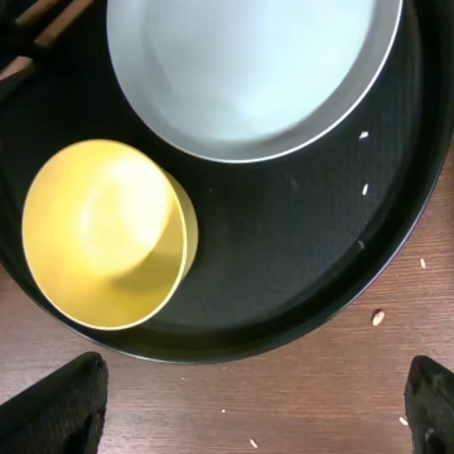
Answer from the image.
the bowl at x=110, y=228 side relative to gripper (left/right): left
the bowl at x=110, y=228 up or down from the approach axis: down
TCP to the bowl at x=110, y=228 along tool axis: 203 millimeters
